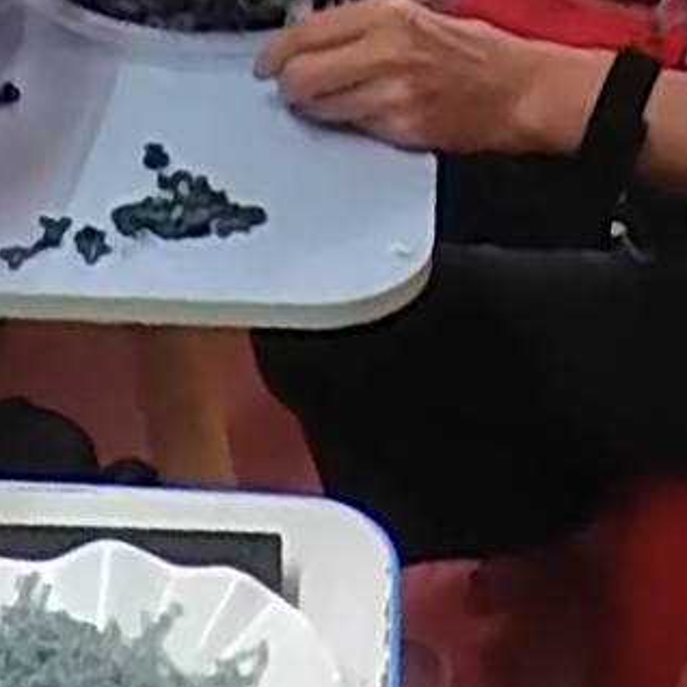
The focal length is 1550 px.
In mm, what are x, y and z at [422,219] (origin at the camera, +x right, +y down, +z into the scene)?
(34, -54, 681)

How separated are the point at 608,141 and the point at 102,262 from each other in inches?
9.44

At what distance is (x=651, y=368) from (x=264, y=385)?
243 millimetres

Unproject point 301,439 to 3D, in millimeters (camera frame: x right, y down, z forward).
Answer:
(-28, 64, 1028)

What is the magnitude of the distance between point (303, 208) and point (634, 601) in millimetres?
470

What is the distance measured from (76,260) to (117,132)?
0.118 meters

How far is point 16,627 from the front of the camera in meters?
0.531

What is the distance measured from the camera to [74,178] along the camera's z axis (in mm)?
715

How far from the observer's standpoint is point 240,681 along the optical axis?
52.5 centimetres

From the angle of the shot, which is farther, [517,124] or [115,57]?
[115,57]

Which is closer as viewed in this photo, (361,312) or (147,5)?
(361,312)

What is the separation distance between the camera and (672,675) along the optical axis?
1.034 m

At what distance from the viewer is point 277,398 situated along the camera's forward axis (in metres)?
0.985

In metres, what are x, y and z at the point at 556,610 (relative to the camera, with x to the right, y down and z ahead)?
(0.155, 0.195, 1.149)

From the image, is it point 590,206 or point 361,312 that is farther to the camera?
point 590,206

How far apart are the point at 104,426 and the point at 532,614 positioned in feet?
1.389

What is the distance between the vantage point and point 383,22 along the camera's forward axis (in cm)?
71.1

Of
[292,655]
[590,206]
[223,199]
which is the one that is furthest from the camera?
[590,206]

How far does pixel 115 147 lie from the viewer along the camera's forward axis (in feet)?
2.412

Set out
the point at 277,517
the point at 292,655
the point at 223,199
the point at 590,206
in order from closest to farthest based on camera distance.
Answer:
the point at 292,655 → the point at 277,517 → the point at 223,199 → the point at 590,206

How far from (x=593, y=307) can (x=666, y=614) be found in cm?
28.0

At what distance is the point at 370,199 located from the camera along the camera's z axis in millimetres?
701

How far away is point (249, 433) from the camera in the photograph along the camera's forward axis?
1026 mm
